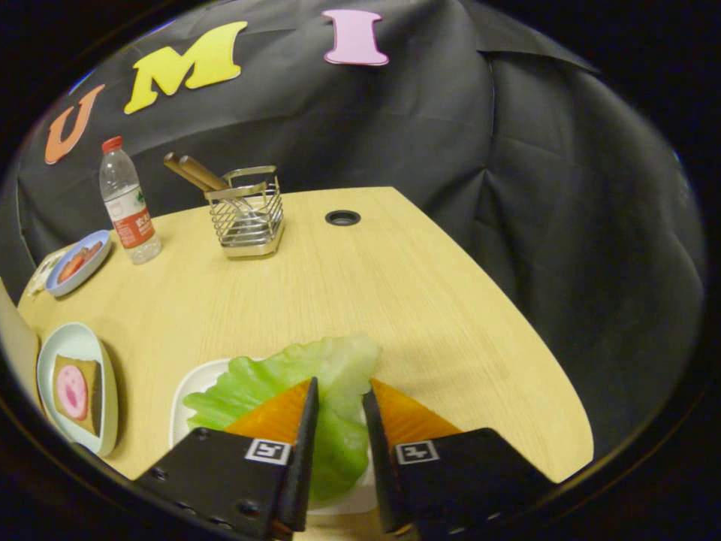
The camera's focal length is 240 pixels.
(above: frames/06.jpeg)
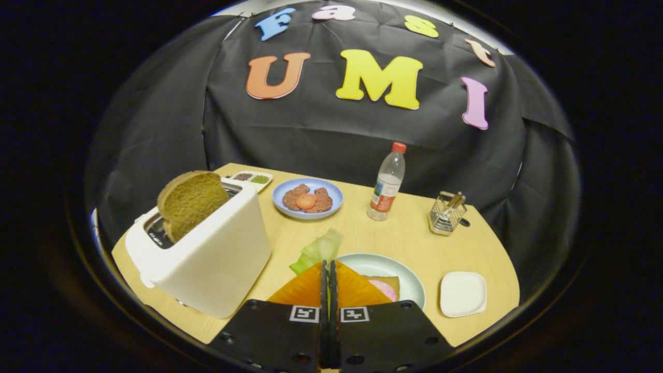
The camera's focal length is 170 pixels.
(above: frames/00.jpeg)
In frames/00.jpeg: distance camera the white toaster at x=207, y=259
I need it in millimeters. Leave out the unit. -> 118
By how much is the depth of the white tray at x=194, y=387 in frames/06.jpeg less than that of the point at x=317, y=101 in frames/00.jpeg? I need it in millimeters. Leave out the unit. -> 493
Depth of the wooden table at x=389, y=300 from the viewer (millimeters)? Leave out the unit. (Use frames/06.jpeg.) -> 243
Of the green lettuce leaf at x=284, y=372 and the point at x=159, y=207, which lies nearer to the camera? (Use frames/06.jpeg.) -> green lettuce leaf at x=284, y=372
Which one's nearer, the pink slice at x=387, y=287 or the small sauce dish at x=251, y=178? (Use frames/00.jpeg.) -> pink slice
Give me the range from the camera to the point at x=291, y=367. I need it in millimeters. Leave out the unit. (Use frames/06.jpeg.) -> 149
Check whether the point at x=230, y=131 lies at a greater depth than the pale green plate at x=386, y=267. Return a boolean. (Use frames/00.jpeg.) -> True
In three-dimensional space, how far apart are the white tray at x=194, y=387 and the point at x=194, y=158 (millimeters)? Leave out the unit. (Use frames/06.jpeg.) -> 630
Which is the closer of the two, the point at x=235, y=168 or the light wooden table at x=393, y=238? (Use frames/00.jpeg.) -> light wooden table at x=393, y=238
